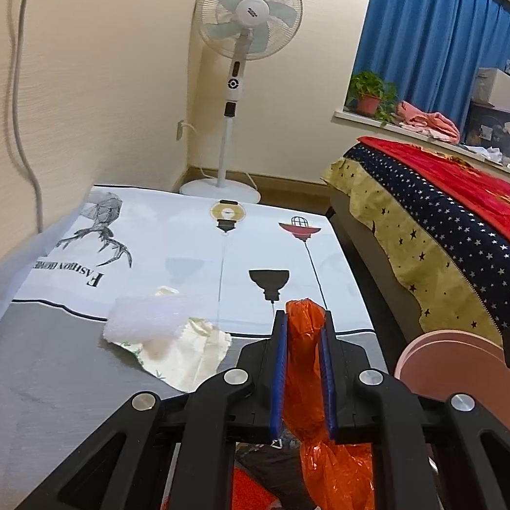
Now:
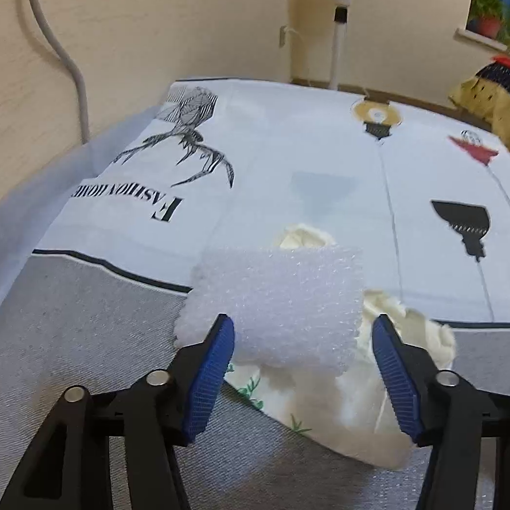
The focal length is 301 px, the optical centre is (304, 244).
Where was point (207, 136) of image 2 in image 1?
[115, 233]
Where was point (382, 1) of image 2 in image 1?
[268, 92]
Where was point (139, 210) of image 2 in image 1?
[79, 279]
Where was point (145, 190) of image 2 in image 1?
[81, 268]
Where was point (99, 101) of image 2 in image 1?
[48, 203]
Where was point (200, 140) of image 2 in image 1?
[111, 235]
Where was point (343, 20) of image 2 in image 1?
[232, 114]
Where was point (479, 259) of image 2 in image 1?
[273, 301]
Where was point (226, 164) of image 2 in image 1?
[128, 253]
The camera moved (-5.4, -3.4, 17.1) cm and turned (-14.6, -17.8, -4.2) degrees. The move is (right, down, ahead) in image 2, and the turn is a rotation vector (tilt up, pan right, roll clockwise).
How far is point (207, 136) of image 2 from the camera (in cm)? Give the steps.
Same point in image 1: (115, 233)
Lens distortion: too large to triangulate
Depth by eye ≈ 29.2 cm
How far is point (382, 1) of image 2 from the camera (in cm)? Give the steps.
Same point in image 1: (268, 92)
Lens distortion: too large to triangulate
Depth by eye ≈ 94.5 cm
